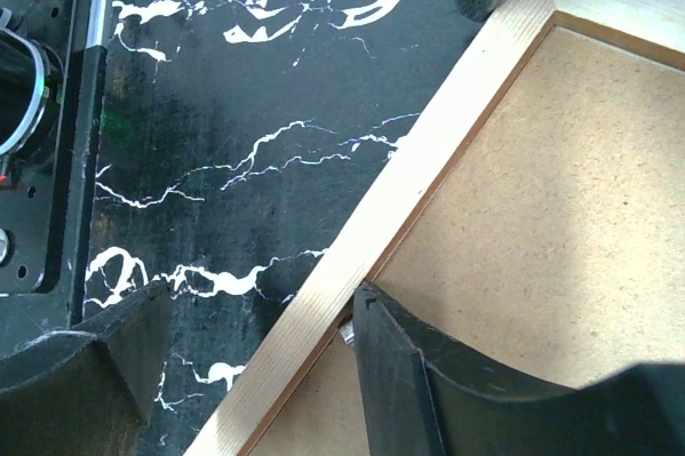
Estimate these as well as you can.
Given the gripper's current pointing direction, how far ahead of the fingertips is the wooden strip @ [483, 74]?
0.044 m.

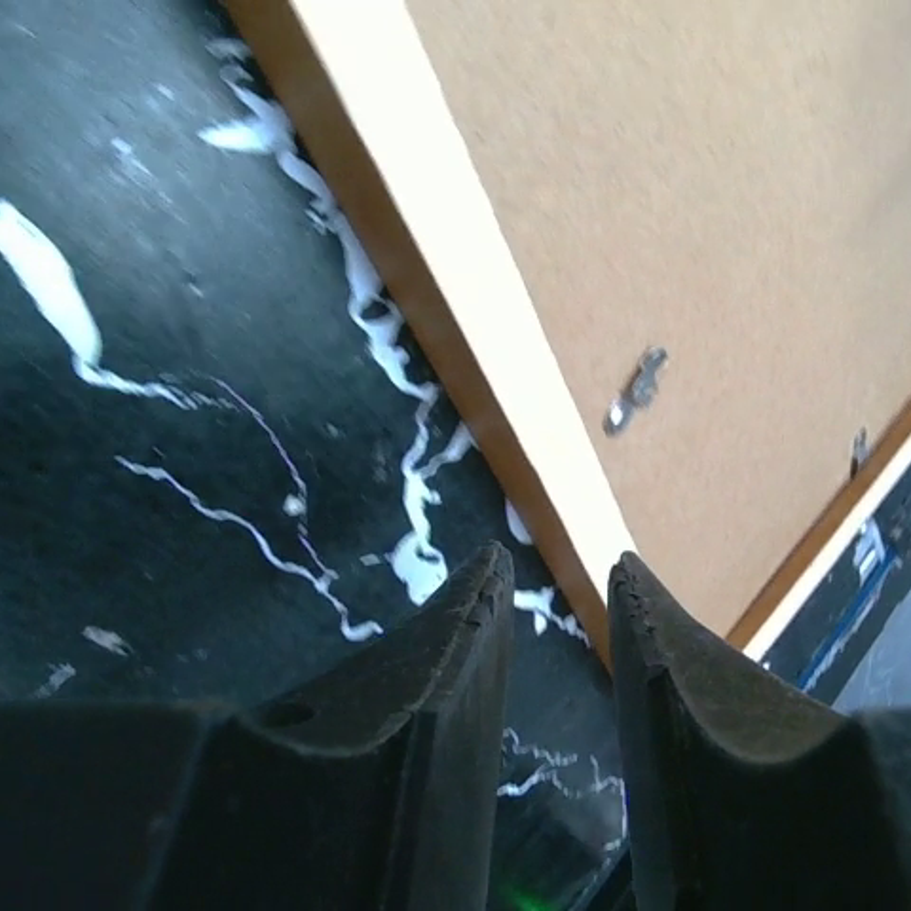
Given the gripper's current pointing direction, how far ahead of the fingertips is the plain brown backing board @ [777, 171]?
0.098 m.

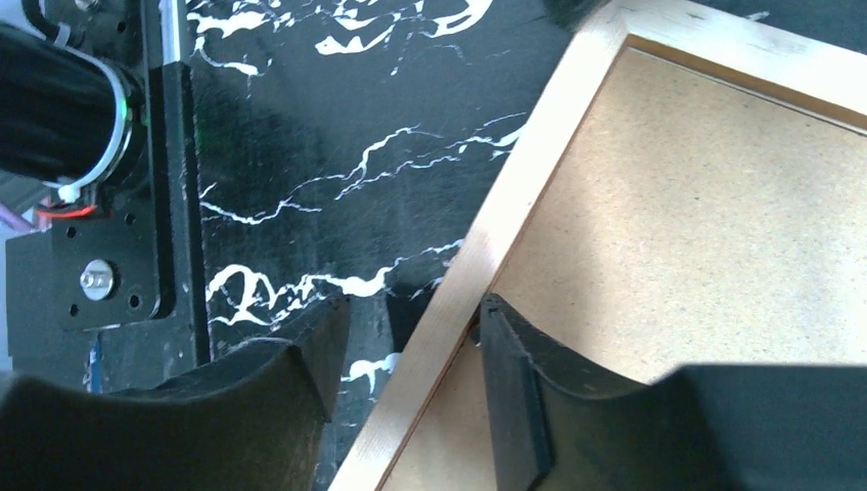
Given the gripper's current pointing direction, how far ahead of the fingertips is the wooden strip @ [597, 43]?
0.060 m.

